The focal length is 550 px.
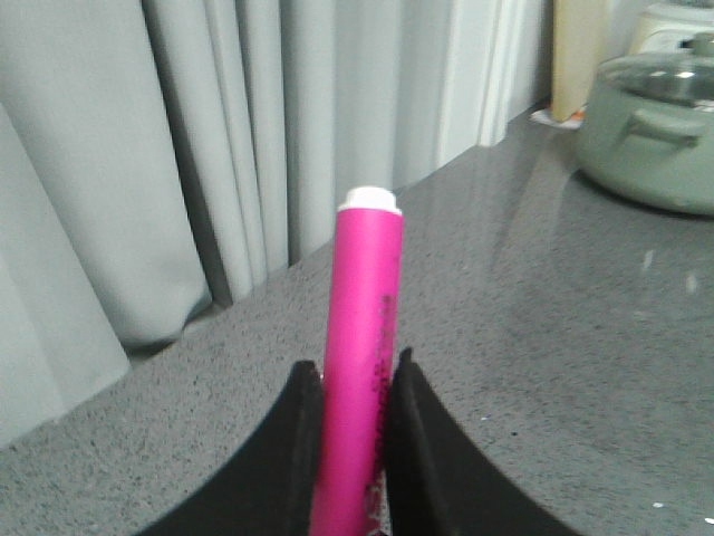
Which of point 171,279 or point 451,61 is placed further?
point 451,61

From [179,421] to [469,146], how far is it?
1.906 feet

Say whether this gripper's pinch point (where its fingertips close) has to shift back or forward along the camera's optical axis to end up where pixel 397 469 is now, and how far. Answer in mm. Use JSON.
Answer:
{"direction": "back", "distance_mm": 23}

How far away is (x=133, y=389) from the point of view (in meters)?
0.40

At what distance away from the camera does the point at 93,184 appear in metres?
0.38

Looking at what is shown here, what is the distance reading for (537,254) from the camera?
0.56m

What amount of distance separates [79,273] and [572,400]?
0.35 m

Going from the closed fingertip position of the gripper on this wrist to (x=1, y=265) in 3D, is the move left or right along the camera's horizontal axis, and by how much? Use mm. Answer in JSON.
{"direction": "left", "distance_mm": 193}

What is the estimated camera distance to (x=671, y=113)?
579 millimetres

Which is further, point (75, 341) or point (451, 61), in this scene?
point (451, 61)

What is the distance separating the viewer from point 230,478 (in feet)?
0.23

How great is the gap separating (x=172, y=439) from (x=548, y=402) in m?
0.26

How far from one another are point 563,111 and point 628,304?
0.50 metres

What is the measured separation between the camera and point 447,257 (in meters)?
0.56

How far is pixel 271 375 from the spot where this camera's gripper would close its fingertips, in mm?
310

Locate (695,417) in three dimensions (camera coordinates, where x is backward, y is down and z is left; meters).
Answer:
(-0.386, 0.119, -0.235)

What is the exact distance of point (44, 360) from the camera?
35.0cm

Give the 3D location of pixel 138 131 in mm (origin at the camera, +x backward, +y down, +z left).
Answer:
(-388, -80, 153)

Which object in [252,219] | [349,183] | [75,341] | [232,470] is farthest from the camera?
[349,183]

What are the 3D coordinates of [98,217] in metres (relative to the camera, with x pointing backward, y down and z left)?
(-0.390, -0.020, 0.182)

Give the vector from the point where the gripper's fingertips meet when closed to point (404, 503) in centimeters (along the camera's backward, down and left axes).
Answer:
(2.9, 0.7, -0.8)

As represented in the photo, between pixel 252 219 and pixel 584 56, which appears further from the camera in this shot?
pixel 584 56

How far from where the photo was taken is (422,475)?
0.243ft

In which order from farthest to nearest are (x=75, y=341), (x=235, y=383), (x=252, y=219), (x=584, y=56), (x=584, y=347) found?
(x=584, y=56) > (x=252, y=219) > (x=584, y=347) > (x=235, y=383) > (x=75, y=341)

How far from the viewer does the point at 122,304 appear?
1.423 feet

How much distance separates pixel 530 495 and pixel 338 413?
0.28 m

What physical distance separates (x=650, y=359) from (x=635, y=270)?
0.428ft
